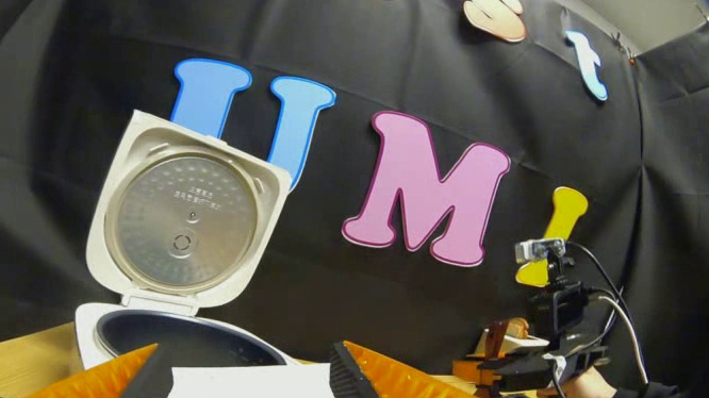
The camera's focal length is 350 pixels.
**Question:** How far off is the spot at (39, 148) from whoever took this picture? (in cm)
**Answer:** 48.4 cm

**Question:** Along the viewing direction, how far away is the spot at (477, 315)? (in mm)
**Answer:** 753 mm

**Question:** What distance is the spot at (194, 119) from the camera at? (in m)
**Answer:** 0.577 m

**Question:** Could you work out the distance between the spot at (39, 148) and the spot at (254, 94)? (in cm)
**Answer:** 49.5 cm

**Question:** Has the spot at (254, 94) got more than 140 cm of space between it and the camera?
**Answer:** no

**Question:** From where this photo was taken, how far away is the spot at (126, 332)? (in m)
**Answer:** 0.255 m

